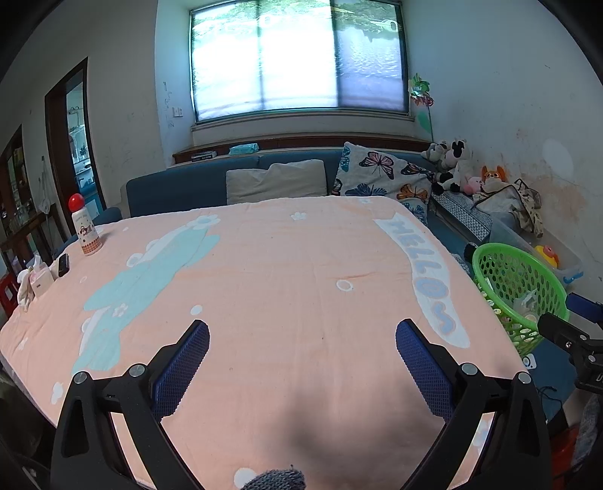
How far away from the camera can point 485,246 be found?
0.386 meters

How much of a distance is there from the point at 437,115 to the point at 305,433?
193.5 cm

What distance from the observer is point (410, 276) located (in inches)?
14.05

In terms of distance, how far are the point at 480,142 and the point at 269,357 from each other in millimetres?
1520

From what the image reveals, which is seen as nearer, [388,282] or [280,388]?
[280,388]

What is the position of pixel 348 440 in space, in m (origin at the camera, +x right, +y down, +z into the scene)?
(0.044, 0.169, 0.161)

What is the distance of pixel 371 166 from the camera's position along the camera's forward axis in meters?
1.189

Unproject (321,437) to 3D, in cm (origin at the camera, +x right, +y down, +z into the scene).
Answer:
(1.9, 16.7, 16.7)

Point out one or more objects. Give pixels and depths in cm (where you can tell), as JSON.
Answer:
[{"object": "blue sofa", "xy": [181, 189], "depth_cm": 133.2}, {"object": "white box", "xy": [40, 281]}, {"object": "red-capped bottle", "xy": [86, 226]}, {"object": "pink tablecloth", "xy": [283, 264], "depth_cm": 40.4}]

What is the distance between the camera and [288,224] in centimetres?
53.8

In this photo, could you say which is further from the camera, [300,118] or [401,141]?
[300,118]

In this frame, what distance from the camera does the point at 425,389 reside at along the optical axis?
0.239 feet

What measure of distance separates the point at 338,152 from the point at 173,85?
1481 millimetres

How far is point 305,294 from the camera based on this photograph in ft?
1.104

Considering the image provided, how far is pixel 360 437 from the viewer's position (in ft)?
0.531

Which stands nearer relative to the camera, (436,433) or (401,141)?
(436,433)

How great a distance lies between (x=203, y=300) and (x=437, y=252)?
1.444ft

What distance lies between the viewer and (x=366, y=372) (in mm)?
224
